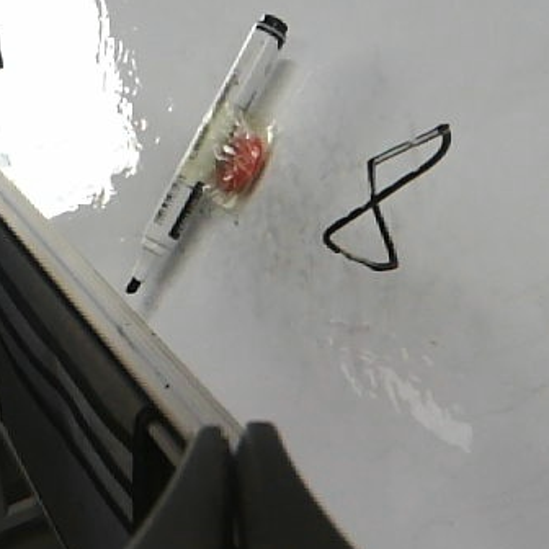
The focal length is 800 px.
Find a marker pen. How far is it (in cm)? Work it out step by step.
Pixel: (249, 74)
Edges: (131, 294), (279, 19)
Size in the image = √((279 − 131)² + (294 − 19)²) = 312 px
Real size ≈ 13.8 cm
Depth = focal length × real size ÷ size in the image = 800 × 13.8 ÷ 312 = 35.4 cm
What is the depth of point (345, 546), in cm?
8.0
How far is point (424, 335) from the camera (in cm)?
27.2
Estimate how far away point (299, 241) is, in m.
0.328
